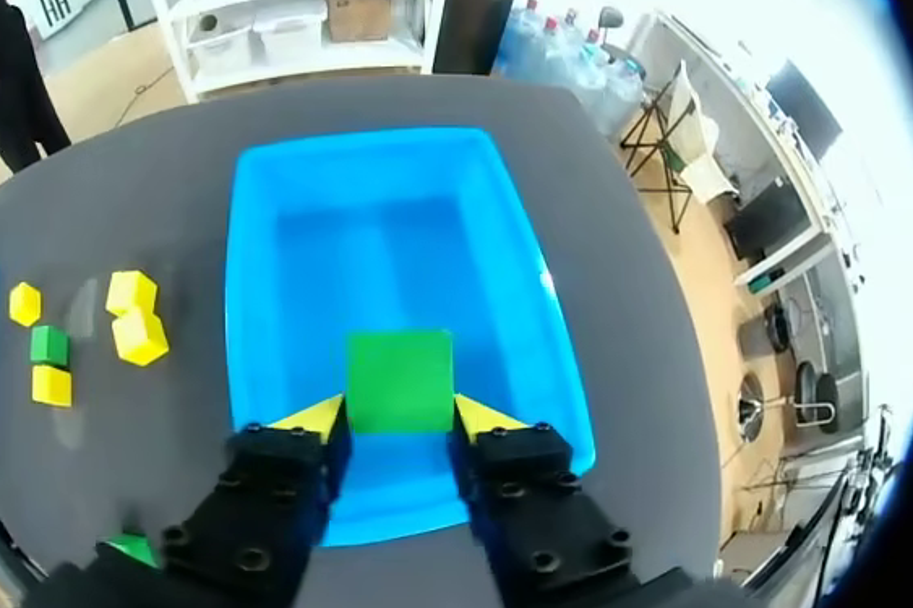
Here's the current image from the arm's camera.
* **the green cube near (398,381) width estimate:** 4 cm
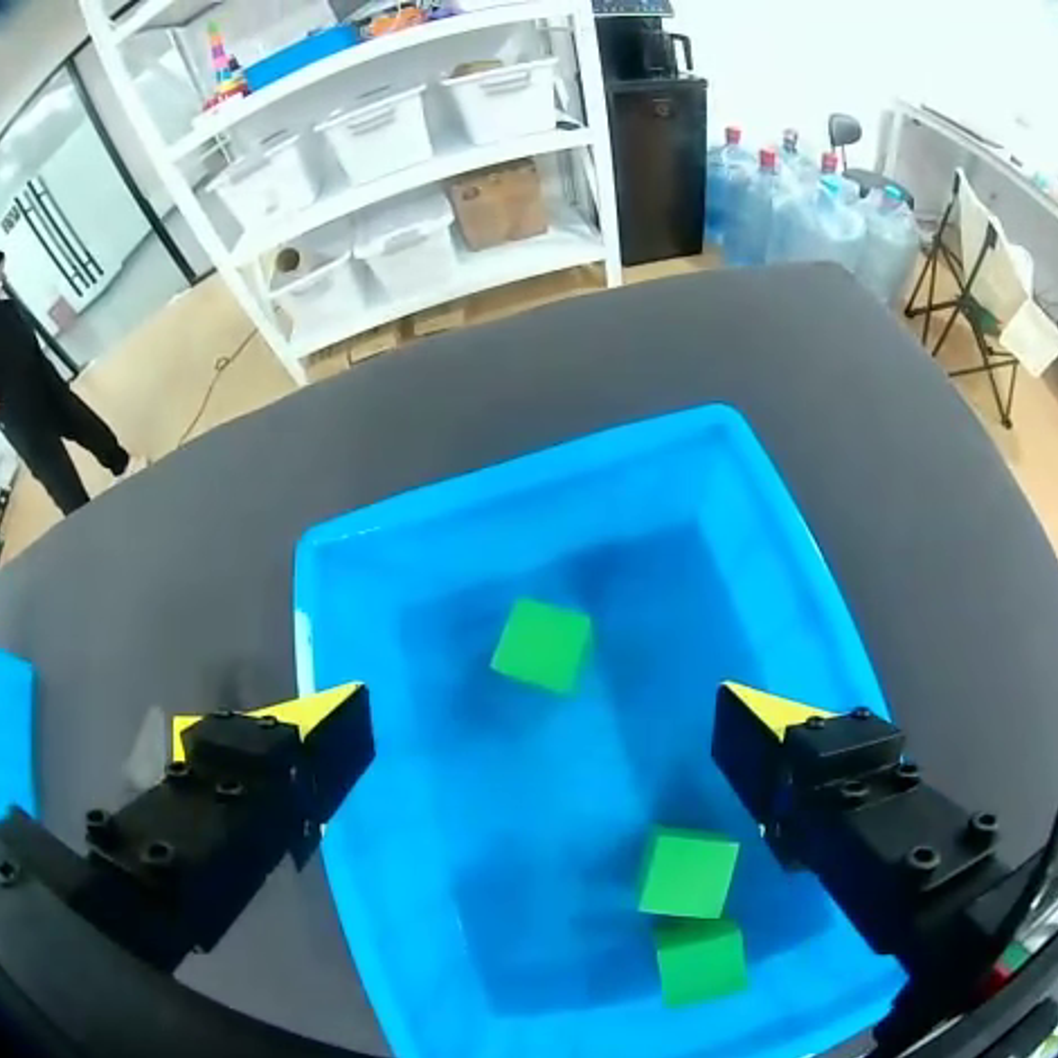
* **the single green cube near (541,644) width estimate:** 3 cm
